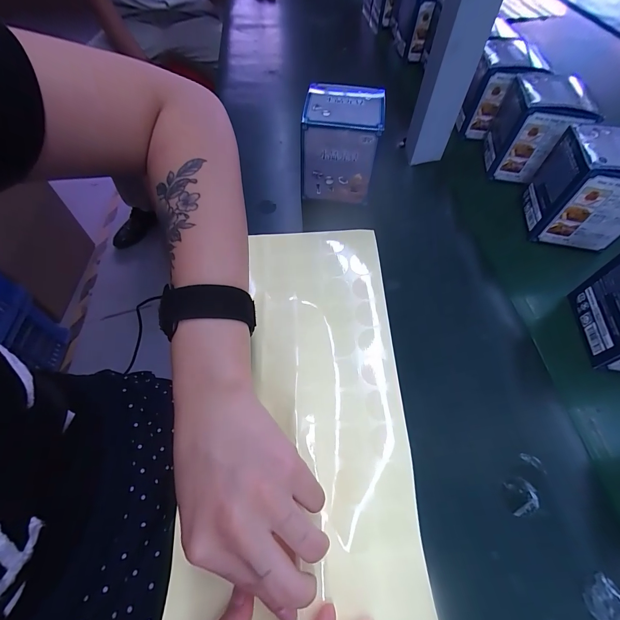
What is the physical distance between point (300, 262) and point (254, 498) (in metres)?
0.217

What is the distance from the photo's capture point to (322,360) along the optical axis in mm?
275

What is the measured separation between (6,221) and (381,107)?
1.334m

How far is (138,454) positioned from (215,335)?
0.239m

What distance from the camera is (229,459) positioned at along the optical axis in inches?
6.67

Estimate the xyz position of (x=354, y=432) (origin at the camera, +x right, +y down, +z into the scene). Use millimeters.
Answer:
(33, 93, 247)

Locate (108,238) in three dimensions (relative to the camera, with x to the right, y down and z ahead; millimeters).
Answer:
(-889, -314, 1439)

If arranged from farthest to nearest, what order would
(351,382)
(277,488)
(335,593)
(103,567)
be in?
(103,567) > (351,382) > (335,593) > (277,488)

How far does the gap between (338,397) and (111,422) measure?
25.3 cm

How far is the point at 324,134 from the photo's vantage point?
1.073 ft

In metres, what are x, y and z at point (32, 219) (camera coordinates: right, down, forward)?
(-0.944, -0.309, 1.108)

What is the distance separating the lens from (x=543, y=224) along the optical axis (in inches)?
13.93

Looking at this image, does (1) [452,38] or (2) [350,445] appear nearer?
(2) [350,445]

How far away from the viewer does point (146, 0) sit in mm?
1061

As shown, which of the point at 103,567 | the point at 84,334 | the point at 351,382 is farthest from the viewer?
the point at 84,334

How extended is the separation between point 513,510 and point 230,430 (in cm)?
20.5

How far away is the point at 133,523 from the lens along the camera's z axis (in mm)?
316

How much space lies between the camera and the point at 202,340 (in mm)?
195

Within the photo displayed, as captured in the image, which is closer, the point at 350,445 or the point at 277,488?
the point at 277,488

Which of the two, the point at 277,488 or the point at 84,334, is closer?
the point at 277,488

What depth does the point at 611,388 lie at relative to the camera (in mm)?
327

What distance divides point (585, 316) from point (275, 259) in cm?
30.0

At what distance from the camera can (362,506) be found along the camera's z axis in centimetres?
22.1
